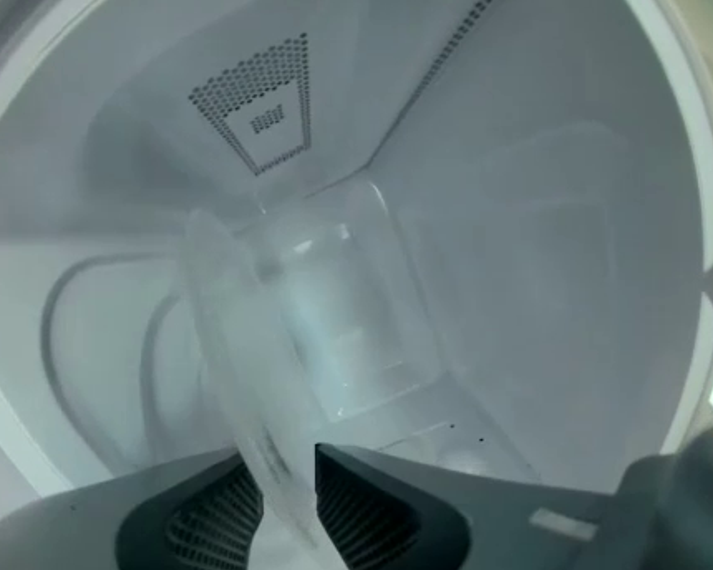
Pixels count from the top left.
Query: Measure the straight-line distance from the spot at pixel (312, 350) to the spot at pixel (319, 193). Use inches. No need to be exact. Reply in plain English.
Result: The real-world distance between the spot at pixel (312, 350) and the spot at pixel (319, 193) is approximately 7 inches.
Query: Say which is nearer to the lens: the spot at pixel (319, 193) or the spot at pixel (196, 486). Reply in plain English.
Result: Of the spot at pixel (196, 486) and the spot at pixel (319, 193), the one nearer the lens is the spot at pixel (196, 486).
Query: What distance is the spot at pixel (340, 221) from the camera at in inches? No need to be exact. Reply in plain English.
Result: The range from the camera to the spot at pixel (340, 221) is 11 inches.
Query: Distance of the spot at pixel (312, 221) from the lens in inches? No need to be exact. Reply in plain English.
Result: In camera coordinates, the spot at pixel (312, 221) has a depth of 11 inches.
